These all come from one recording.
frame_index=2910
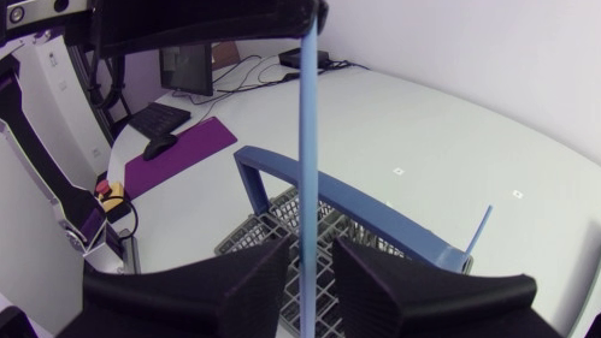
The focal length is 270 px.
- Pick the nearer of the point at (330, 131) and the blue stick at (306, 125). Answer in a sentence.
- Between the point at (330, 131) and the blue stick at (306, 125), the one closer to the camera is the blue stick at (306, 125).
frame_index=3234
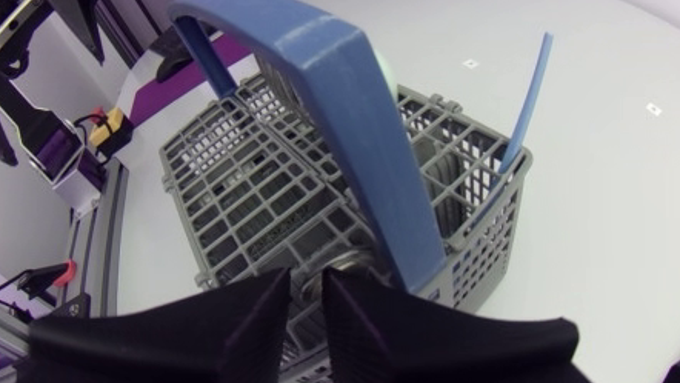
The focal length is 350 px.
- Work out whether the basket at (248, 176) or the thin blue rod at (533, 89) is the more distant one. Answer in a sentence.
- Of the basket at (248, 176) and the thin blue rod at (533, 89), the more distant from the viewpoint is the basket.
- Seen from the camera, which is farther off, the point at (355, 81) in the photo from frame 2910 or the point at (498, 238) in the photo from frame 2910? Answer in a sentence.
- Of the point at (355, 81) in the photo from frame 2910 and the point at (498, 238) in the photo from frame 2910, the one sitting further away is the point at (355, 81) in the photo from frame 2910.
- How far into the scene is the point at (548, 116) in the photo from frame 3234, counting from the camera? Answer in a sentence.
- The distance between the lens and the point at (548, 116) in the photo from frame 3234 is 300 mm.
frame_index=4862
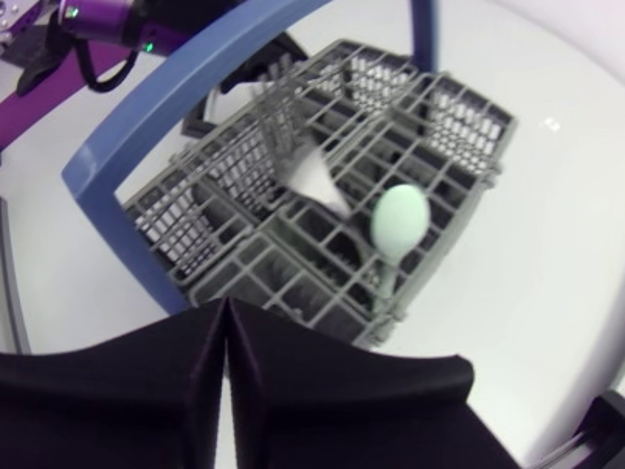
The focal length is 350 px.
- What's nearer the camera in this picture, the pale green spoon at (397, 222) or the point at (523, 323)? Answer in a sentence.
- Between the pale green spoon at (397, 222) and the point at (523, 323), the lens is nearest to the pale green spoon at (397, 222).
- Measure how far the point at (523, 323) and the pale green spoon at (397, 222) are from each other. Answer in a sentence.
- The point at (523, 323) and the pale green spoon at (397, 222) are 194 mm apart.
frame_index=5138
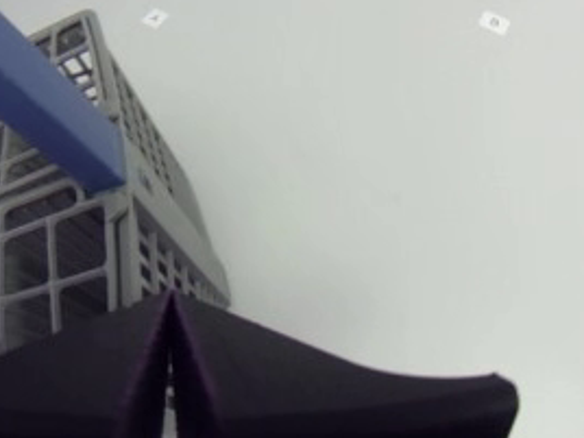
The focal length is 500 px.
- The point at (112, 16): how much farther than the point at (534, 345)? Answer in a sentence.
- The additional distance from the camera to the point at (112, 16), beyond the point at (534, 345), is 139 mm.
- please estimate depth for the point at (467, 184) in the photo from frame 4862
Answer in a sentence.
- The depth of the point at (467, 184) in the photo from frame 4862 is 172 mm.
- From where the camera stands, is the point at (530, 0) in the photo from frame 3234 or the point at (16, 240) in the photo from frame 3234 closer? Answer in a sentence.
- Weighing the point at (530, 0) in the photo from frame 3234 against the point at (16, 240) in the photo from frame 3234 for camera distance, the nearer is the point at (530, 0) in the photo from frame 3234.
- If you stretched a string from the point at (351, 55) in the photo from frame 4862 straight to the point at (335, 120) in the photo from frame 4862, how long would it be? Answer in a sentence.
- distance from the point at (351, 55) in the photo from frame 4862 to the point at (335, 120) in the photo from frame 4862 is roughly 64 mm
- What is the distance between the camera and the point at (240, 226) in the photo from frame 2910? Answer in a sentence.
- The estimated depth of the point at (240, 226) in the photo from frame 2910 from the camera is 292 mm.
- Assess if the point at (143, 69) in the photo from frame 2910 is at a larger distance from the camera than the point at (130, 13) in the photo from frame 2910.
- Yes.
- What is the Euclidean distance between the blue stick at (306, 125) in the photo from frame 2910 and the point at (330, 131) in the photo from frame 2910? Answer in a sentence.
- Between the blue stick at (306, 125) in the photo from frame 2910 and the point at (330, 131) in the photo from frame 2910, the distance is 562 mm.
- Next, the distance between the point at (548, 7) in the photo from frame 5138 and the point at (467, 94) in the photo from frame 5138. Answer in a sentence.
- The Euclidean distance from the point at (548, 7) in the photo from frame 5138 to the point at (467, 94) in the photo from frame 5138 measures 100 mm.
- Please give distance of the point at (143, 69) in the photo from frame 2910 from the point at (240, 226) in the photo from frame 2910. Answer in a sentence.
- The point at (240, 226) in the photo from frame 2910 lies at a distance from the point at (143, 69) in the photo from frame 2910 of about 4318 mm.
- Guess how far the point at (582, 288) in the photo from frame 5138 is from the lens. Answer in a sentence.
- The range from the camera to the point at (582, 288) in the photo from frame 5138 is 203 mm.
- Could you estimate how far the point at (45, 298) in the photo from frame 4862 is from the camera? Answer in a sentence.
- The range from the camera to the point at (45, 298) in the photo from frame 4862 is 287 mm.
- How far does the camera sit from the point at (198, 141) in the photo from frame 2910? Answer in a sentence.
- The point at (198, 141) in the photo from frame 2910 sits 763 mm from the camera.
